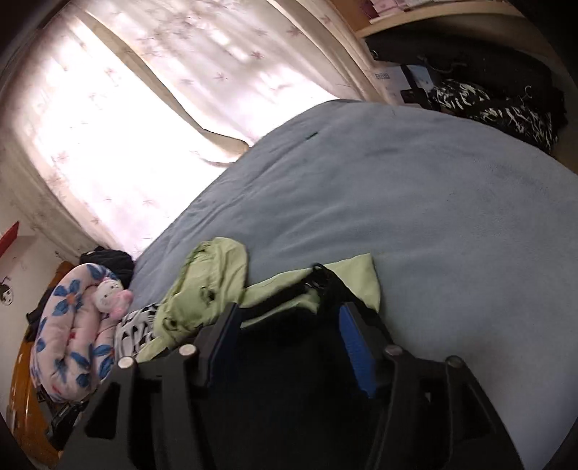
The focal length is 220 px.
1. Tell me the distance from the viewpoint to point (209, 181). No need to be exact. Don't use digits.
one hundred six centimetres
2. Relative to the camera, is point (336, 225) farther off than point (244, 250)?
no
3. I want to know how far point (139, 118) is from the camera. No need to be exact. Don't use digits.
seventy-six centimetres
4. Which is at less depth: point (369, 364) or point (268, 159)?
point (369, 364)
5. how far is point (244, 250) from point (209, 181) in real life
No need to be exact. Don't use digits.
seventy-seven centimetres
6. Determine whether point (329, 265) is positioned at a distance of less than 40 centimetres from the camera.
yes
